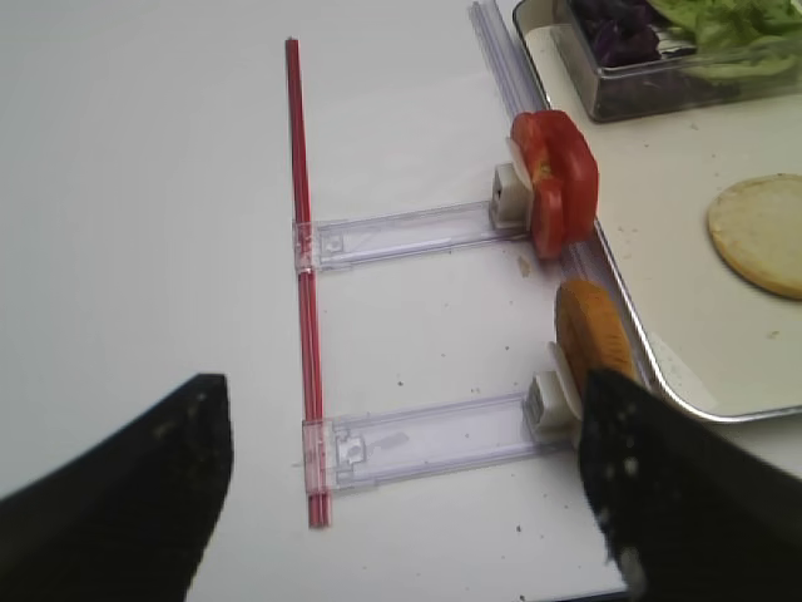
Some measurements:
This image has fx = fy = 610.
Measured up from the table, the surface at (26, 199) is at 0.0 centimetres.
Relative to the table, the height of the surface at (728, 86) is 1.7 centimetres.
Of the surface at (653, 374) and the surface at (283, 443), the surface at (283, 443) is lower.
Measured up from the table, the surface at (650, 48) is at 2.6 centimetres.
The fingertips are 21.1 centimetres off the table.
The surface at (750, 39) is 3.5 centimetres above the table.
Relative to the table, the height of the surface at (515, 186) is 4.3 centimetres.
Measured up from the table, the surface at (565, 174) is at 6.3 centimetres.
